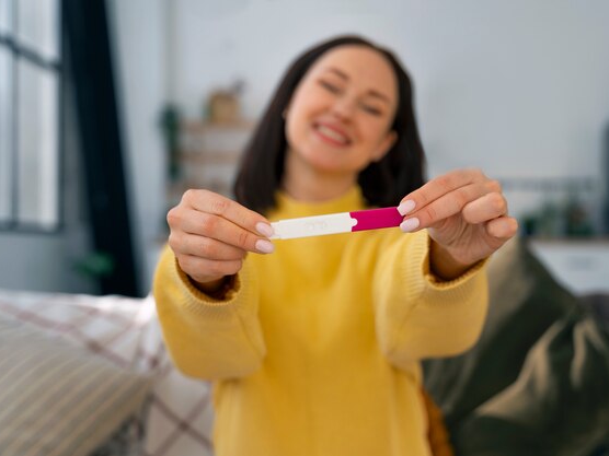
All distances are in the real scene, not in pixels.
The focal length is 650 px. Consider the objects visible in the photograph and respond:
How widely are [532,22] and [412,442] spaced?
4.05 m

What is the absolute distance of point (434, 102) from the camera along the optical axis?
4310 mm

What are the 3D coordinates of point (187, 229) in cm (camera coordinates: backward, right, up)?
(-63, -11, 0)

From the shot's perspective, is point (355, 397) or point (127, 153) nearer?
point (355, 397)

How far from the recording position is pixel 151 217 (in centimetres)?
422

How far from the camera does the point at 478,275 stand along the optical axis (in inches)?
28.8

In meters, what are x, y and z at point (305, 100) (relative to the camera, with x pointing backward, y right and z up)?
(-0.94, 0.00, 0.19)

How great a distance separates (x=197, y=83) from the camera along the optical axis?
4.36 metres

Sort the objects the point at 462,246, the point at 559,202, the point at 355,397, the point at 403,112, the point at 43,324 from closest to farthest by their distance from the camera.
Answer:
1. the point at 462,246
2. the point at 355,397
3. the point at 403,112
4. the point at 43,324
5. the point at 559,202

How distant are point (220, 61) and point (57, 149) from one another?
4.04 ft

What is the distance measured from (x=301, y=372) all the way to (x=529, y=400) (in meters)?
0.51

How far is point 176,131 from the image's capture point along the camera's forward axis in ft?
13.9

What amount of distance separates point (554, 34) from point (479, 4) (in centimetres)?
54

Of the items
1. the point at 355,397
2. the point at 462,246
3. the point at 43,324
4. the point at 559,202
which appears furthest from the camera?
the point at 559,202

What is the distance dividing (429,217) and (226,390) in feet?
1.41

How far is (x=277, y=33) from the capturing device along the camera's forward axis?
14.2ft

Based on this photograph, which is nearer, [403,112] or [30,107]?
[403,112]

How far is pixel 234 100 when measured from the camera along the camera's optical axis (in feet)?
13.9

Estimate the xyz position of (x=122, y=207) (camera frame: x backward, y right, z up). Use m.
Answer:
(-3.96, -1.11, 0.13)

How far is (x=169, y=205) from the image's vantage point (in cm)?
420

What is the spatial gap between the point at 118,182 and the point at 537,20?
2919 mm

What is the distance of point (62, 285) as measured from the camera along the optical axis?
12.7ft
